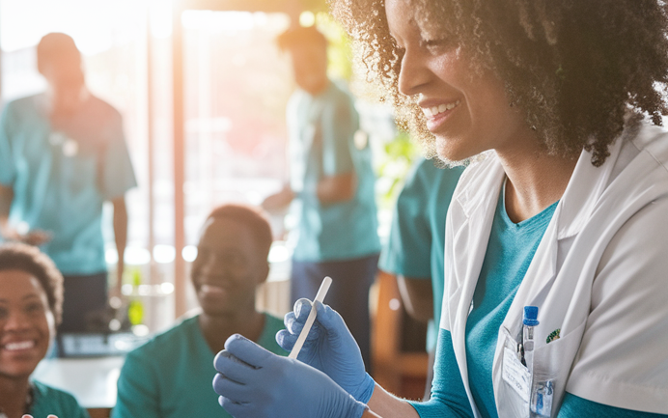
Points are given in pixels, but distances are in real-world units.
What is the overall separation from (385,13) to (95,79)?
5.21m

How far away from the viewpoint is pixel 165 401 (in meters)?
2.34

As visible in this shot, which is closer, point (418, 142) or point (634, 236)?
point (634, 236)

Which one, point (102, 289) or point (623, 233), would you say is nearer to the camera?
point (623, 233)

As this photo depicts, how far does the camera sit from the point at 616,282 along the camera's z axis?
1124 millimetres

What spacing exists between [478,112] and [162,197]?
542cm

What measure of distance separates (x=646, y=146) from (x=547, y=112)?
0.43 ft

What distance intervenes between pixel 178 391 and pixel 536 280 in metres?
1.31

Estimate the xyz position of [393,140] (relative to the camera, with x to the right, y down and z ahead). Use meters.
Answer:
(0.38, -0.44, 6.14)

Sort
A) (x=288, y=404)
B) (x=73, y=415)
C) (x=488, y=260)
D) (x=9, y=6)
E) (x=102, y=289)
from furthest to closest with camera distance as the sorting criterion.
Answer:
(x=9, y=6), (x=102, y=289), (x=73, y=415), (x=488, y=260), (x=288, y=404)

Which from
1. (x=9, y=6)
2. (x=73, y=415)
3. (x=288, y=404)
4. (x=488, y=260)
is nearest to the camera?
(x=288, y=404)

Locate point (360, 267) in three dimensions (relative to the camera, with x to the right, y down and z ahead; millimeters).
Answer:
(129, 288, 4633)

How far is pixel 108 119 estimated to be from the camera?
4.52 metres

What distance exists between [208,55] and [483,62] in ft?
18.3

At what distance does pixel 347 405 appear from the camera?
1.10m

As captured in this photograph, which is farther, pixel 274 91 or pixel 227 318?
pixel 274 91

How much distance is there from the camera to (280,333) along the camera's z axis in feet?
4.34

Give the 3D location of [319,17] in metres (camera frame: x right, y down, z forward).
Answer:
(-0.10, -1.22, 6.12)

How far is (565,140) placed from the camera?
125 cm

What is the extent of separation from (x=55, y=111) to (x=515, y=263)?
134 inches

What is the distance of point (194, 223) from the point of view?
6.54 m

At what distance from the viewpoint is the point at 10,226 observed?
169 inches

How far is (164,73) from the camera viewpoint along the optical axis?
6.54 metres
